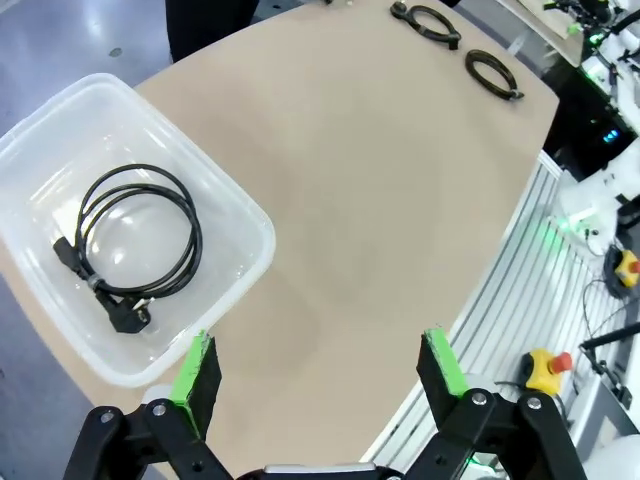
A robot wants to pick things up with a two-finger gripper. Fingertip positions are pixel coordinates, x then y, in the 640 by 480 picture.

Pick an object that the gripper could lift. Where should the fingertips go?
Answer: [[68, 214], [105, 244]]

